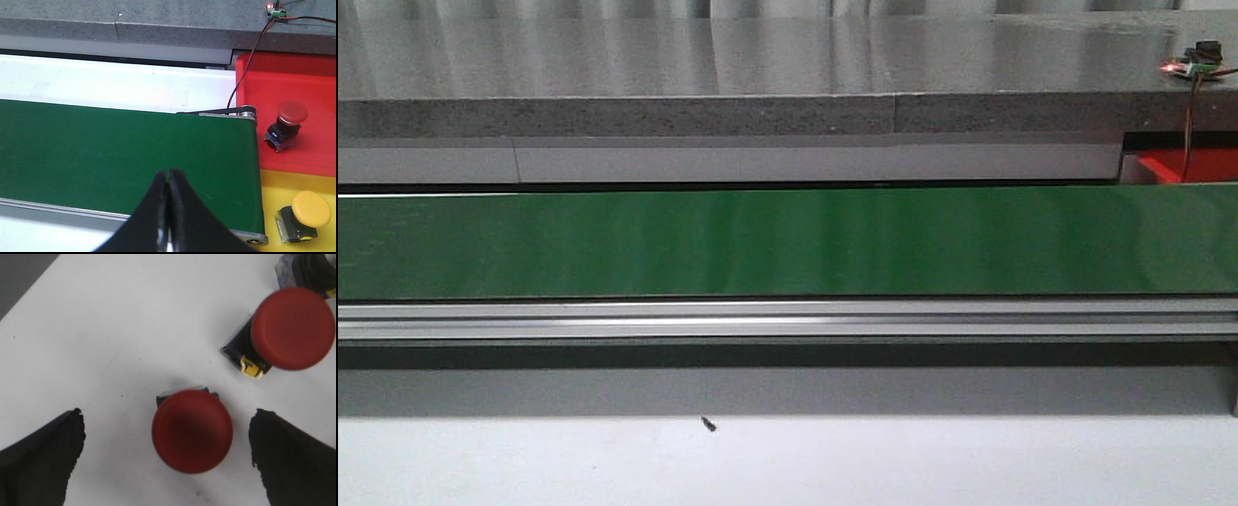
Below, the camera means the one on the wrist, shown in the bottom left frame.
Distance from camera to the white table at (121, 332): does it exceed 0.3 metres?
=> No
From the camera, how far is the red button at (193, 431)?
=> 12.1 centimetres
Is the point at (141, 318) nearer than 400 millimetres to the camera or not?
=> Yes
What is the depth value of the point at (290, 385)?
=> 19.5 centimetres
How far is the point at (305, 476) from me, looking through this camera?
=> 6.9 centimetres
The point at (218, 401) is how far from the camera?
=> 12.4 centimetres
